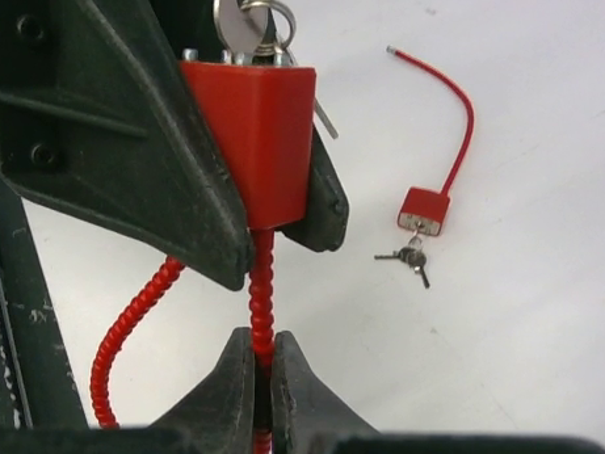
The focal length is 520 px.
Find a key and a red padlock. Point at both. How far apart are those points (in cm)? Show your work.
Key: at (416, 259), depth ~ 38.3 cm
Red padlock: at (256, 108), depth ~ 9.2 cm
Offset in the image plane ~ 11.4 cm
Depth offset = 38.3 - 9.2 = 29.1 cm
Total distance = sqrt(offset in the image plane**2 + depth offset**2) = sqrt(11.4**2 + 29.1**2) = 31.3 cm
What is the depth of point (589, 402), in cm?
30.9
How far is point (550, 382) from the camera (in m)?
0.320
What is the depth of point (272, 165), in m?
0.098
